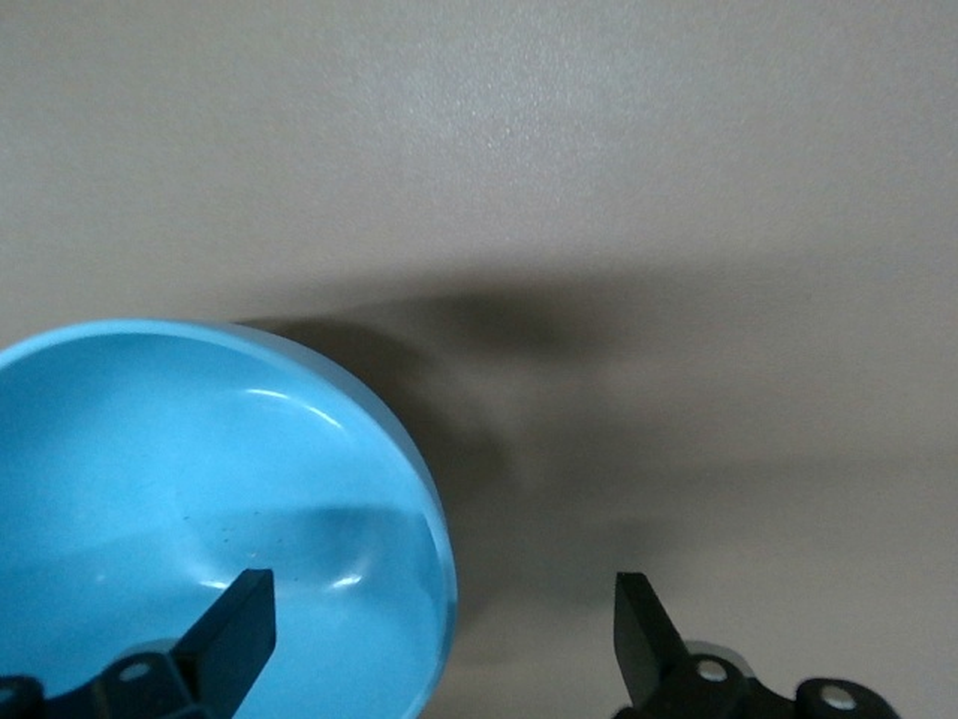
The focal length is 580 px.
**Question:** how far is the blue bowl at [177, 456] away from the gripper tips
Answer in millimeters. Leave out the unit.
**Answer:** 91

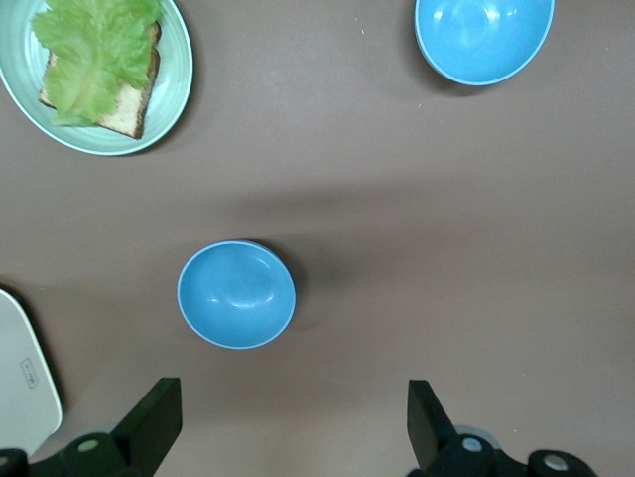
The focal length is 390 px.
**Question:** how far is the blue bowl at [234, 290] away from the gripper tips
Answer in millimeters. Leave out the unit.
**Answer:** 337

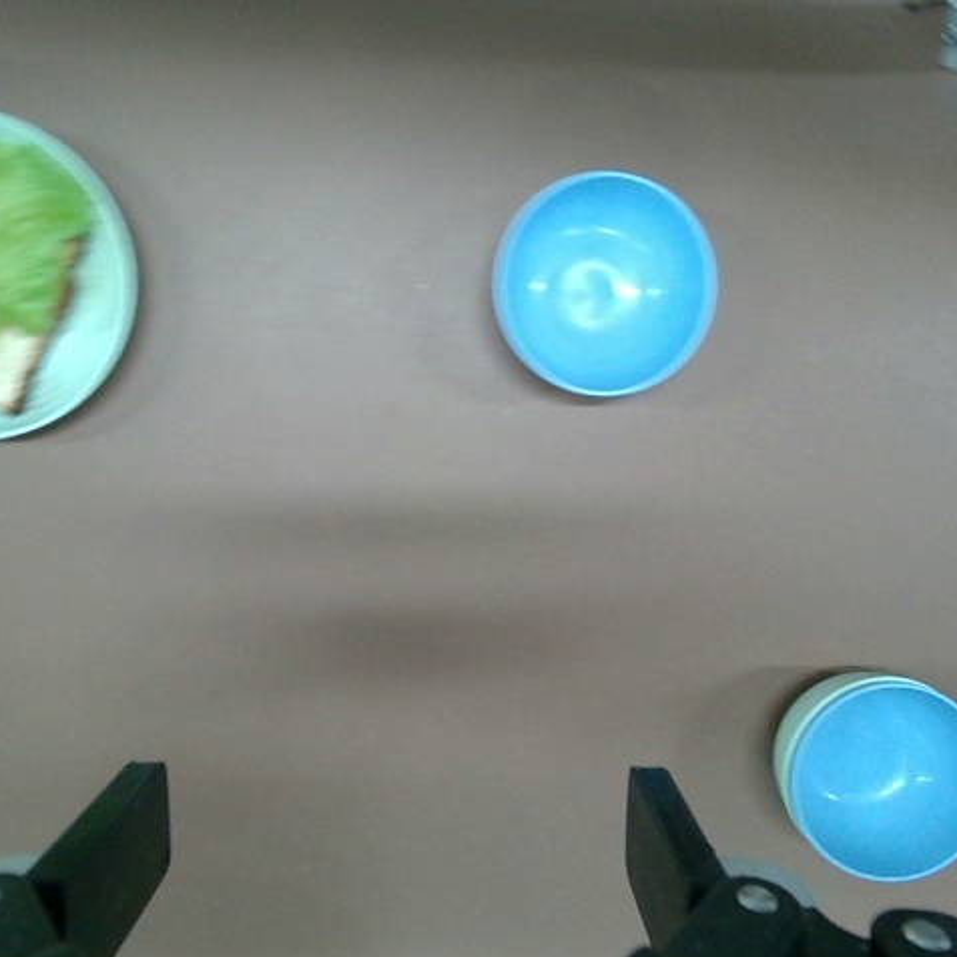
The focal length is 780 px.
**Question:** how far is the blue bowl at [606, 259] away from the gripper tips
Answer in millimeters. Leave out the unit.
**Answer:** 423

